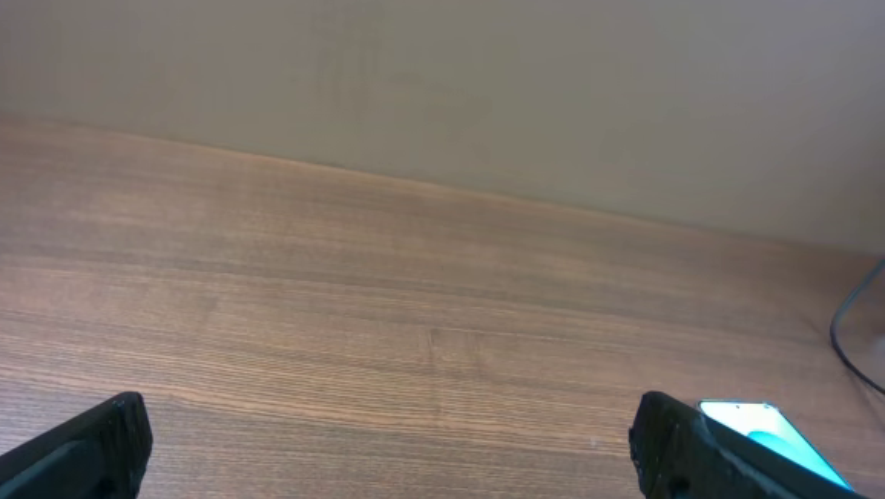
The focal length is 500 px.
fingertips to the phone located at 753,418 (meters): 0.39
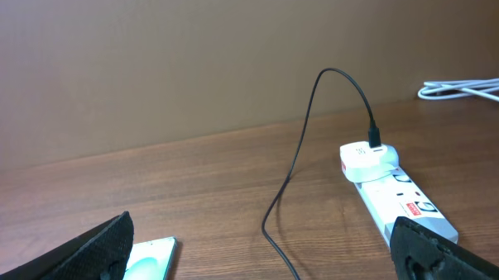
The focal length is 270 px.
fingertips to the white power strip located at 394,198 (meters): 0.27
